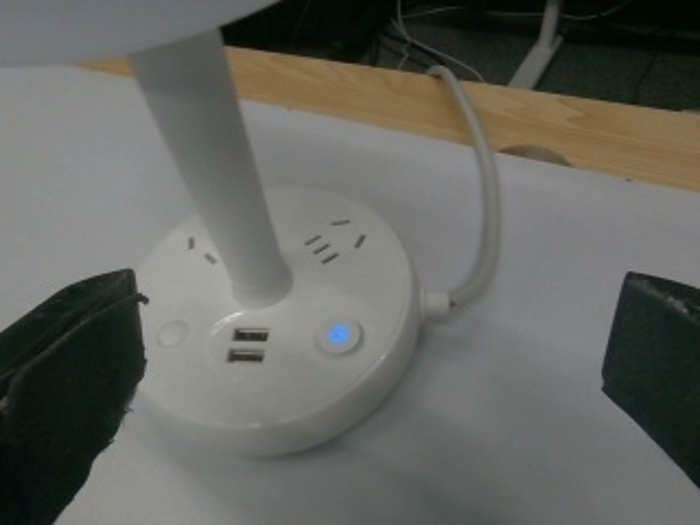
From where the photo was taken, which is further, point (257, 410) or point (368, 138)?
point (368, 138)

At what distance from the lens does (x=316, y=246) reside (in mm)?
193

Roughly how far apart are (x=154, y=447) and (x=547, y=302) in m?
0.167

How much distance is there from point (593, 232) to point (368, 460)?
146 millimetres

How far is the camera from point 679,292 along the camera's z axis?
0.078 metres

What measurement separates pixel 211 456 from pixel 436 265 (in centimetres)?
12.4

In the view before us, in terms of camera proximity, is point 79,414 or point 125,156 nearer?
point 79,414

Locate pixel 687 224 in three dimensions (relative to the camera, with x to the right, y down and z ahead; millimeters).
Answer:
(152, -17, 223)

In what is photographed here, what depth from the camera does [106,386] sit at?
0.072 meters

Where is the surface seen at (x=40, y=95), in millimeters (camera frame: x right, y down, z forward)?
(-250, -135, 367)

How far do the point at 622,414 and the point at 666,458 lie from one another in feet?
0.056

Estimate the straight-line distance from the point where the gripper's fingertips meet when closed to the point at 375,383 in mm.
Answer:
57

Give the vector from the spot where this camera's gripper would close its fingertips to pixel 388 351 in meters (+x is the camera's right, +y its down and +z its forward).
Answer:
(0.010, 0.023, 0.049)

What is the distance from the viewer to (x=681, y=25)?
156.0cm

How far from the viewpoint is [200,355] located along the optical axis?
6.52 inches

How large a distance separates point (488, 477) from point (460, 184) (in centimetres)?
14.6

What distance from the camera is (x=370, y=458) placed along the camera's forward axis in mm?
167

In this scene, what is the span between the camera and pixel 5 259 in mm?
249

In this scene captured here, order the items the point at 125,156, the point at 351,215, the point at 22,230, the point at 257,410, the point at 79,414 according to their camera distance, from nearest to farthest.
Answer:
1. the point at 79,414
2. the point at 257,410
3. the point at 351,215
4. the point at 22,230
5. the point at 125,156

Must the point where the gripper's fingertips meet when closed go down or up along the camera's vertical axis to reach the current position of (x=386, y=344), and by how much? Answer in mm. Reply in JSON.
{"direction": "down", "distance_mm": 21}

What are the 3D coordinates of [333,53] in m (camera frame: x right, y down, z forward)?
(-0.054, -0.665, 1.507)

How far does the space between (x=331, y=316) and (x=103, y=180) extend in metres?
0.199

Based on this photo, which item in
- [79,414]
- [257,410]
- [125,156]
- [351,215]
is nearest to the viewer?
[79,414]

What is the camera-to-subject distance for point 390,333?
0.542ft

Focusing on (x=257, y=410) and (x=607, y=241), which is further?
(x=607, y=241)

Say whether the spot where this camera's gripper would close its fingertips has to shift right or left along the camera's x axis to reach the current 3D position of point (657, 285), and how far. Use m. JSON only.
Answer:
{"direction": "right", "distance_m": 0.048}

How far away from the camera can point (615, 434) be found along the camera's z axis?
16.6 centimetres
